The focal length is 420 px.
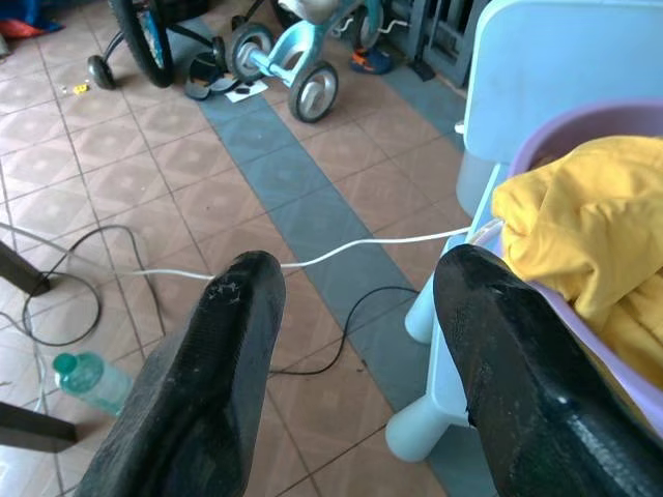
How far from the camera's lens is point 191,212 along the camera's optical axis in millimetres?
1060

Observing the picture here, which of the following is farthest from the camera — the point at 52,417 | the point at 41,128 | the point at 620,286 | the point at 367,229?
the point at 41,128

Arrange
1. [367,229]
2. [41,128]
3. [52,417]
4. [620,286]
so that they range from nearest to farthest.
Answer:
[620,286]
[52,417]
[367,229]
[41,128]

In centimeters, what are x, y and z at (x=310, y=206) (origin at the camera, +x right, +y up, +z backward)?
(-6.1, 10.5, -106.6)

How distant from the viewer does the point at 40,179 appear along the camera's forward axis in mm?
1108

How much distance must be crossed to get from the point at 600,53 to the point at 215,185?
901 millimetres

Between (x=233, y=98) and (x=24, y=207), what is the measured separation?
0.64 meters

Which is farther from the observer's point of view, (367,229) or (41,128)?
(41,128)

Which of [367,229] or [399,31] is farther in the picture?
[399,31]

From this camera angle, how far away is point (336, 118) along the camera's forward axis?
123.0cm

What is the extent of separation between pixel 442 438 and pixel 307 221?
56.8 centimetres

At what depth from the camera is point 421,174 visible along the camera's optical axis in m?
1.12

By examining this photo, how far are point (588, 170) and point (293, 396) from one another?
696 millimetres

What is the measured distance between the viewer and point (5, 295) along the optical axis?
0.94m

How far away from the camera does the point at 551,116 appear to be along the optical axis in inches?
18.08

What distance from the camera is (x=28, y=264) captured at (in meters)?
0.91

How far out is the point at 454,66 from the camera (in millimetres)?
1263

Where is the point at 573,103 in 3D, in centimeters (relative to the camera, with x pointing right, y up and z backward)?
(25.6, 15.5, -44.5)

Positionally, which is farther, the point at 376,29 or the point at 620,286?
the point at 376,29

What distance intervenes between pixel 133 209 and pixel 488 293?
1.14 meters

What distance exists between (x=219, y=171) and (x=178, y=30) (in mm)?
487

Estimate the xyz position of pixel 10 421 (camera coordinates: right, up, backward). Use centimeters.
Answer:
(-50.3, -27.1, -64.9)

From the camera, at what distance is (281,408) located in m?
0.82
